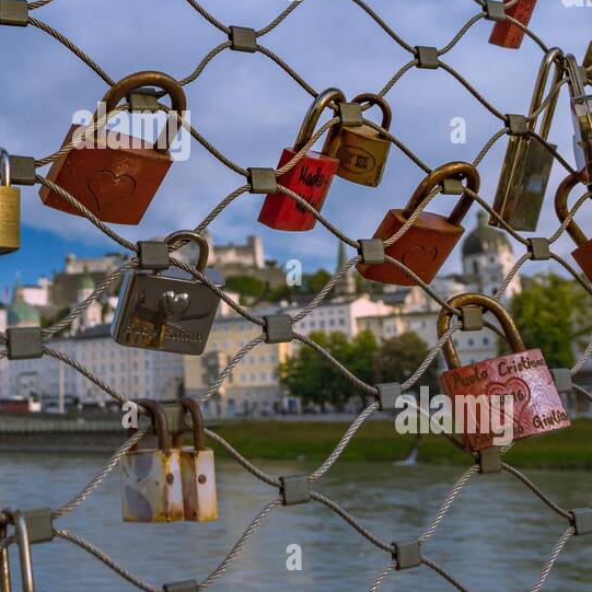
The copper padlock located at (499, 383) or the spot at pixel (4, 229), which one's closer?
spot at pixel (4, 229)
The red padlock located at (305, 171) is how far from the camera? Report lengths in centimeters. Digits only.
42.0
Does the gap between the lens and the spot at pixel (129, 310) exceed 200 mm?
yes
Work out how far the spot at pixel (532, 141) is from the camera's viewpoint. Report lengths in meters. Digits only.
0.482
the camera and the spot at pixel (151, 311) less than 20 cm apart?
no
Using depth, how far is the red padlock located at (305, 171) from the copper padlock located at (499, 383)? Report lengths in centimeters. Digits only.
9.8
